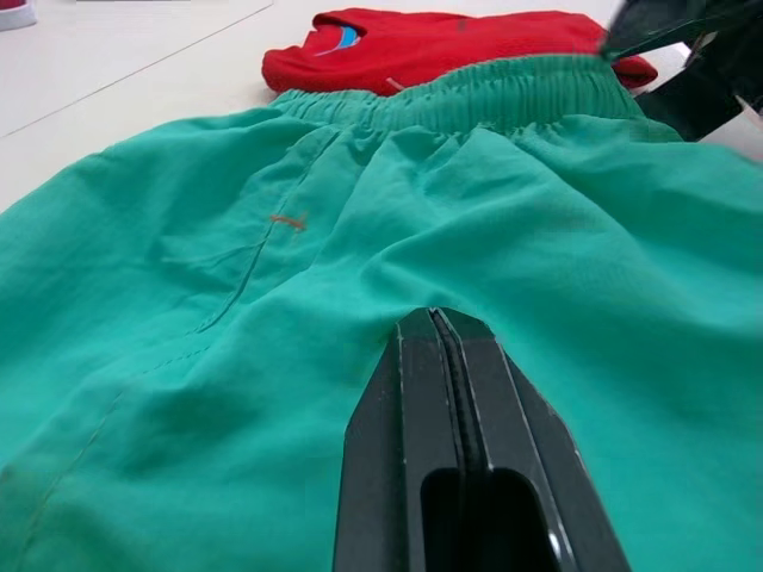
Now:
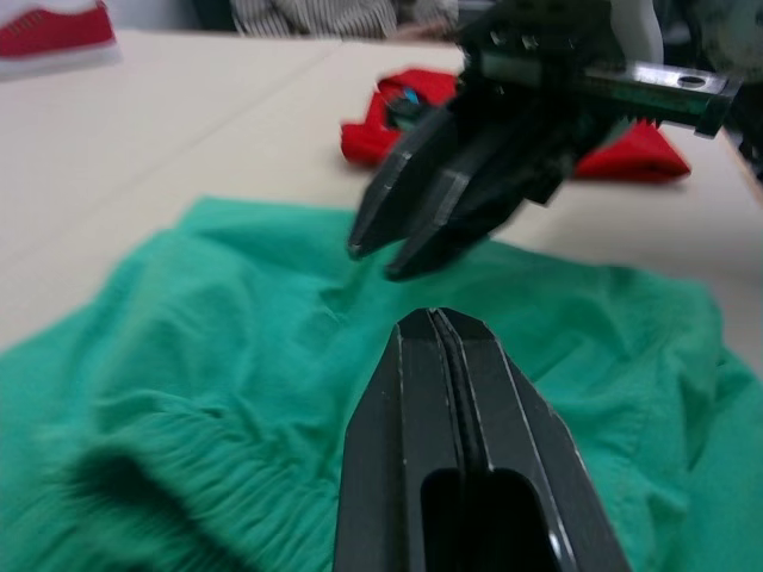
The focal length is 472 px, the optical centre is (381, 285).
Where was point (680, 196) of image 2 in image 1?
hidden
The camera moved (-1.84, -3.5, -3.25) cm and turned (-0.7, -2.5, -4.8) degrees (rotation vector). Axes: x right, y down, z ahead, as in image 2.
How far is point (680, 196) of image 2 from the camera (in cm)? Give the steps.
Match in image 1: hidden, so can't triangulate
Depth by eye ≈ 27.7 cm
